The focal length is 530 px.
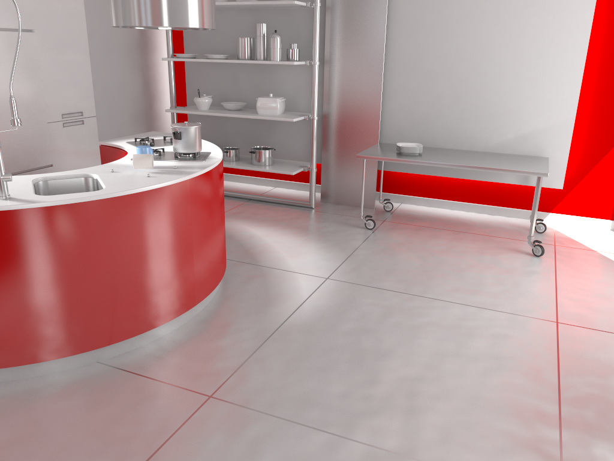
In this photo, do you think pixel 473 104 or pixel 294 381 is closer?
pixel 294 381

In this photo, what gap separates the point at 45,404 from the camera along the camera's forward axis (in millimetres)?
2407

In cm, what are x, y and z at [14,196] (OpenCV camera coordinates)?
(-134, -15, 243)

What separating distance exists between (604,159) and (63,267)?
15.0ft

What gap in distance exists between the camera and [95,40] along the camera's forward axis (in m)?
5.21

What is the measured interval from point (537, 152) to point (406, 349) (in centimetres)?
274

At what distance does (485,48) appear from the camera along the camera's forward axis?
4.68 metres

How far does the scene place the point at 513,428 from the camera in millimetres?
2312

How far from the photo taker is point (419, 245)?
14.6ft

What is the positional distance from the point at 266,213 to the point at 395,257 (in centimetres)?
157

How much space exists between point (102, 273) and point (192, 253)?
0.57m

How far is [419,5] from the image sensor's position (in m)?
4.80

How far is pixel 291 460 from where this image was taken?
2.11m

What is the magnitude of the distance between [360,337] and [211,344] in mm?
832

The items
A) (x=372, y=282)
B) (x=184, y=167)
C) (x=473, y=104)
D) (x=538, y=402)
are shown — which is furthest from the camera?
(x=473, y=104)

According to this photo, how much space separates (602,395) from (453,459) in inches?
37.0

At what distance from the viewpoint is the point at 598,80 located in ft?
15.3

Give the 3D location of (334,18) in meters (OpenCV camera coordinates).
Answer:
(0.26, -2.01, 5.06)

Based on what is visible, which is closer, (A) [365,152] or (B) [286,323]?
(B) [286,323]

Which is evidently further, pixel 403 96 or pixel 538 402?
pixel 403 96

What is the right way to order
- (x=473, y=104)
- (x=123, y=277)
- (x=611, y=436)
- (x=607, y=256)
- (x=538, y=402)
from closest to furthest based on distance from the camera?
(x=611, y=436)
(x=538, y=402)
(x=123, y=277)
(x=607, y=256)
(x=473, y=104)

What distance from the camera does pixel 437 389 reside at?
8.41ft

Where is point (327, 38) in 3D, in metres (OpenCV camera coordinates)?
(0.19, -1.85, 5.15)
